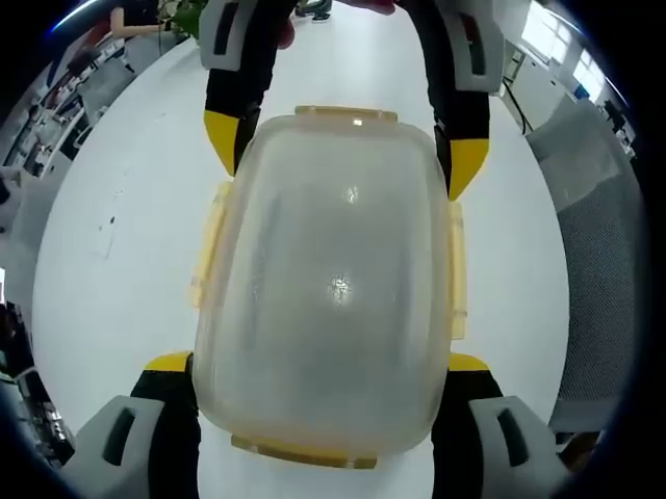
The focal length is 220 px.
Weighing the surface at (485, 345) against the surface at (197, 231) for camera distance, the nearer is the surface at (485, 345).
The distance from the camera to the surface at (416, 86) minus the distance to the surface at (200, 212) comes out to 4.8 cm.
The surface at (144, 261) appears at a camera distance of 16.7 cm.
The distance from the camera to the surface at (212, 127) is 9.1 cm.
